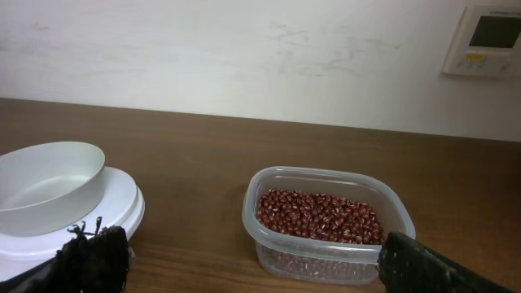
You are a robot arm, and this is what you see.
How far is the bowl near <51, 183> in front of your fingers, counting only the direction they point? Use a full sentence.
The gripper's remaining advance to be level with the bowl near <51, 183> is 19.4 centimeters.
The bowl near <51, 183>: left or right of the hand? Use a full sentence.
From the hand's current position, the bowl near <51, 183> is to the left.
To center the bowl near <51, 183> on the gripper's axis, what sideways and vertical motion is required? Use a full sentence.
The sideways and vertical offset from the gripper's axis to the bowl near <51, 183> is 25.0 centimeters to the left and 10.1 centimeters down.
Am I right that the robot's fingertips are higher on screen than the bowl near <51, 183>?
No.
